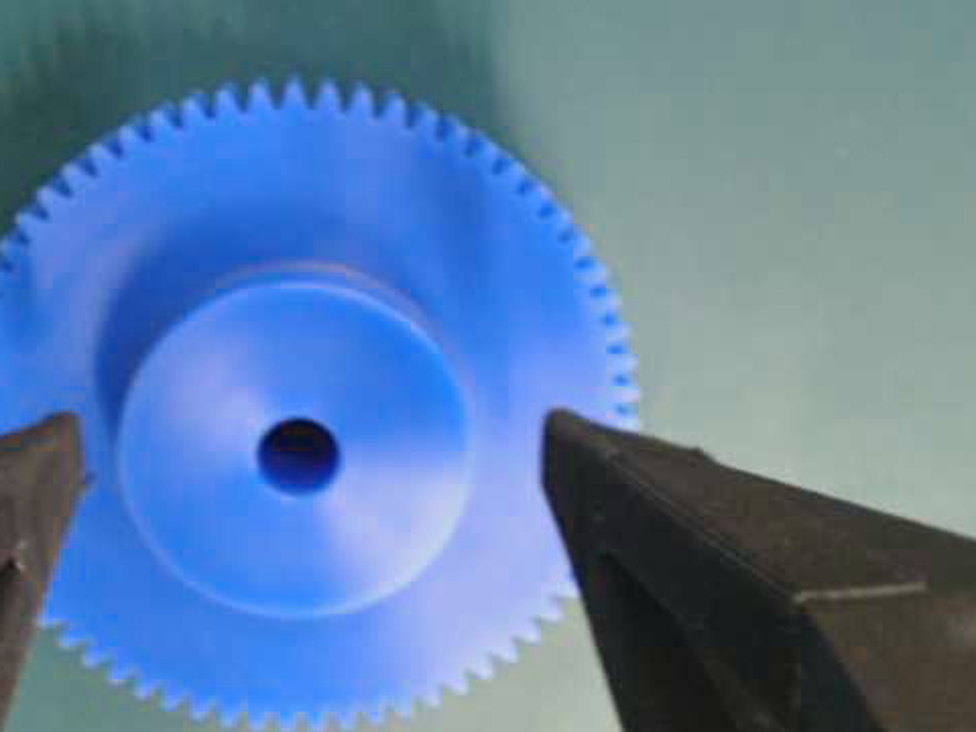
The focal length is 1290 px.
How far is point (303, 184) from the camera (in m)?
0.185
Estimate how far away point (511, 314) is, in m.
0.190
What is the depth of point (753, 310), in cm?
20.8
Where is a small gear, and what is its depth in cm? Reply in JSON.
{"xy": [312, 314], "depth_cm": 18.2}
